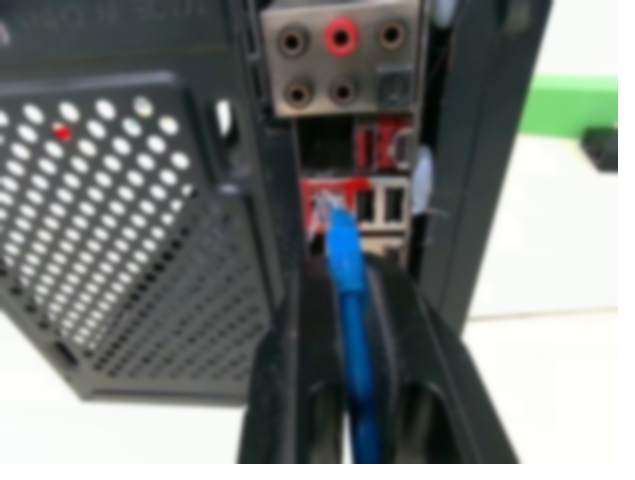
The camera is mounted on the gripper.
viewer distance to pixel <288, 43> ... 9 centimetres
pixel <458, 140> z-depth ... 11 centimetres
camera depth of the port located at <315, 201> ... 12 centimetres
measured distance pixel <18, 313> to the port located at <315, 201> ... 14 centimetres
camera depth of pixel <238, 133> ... 11 centimetres
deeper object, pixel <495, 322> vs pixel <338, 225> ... Pixel <495, 322>
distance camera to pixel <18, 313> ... 16 centimetres
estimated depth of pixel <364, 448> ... 6 centimetres
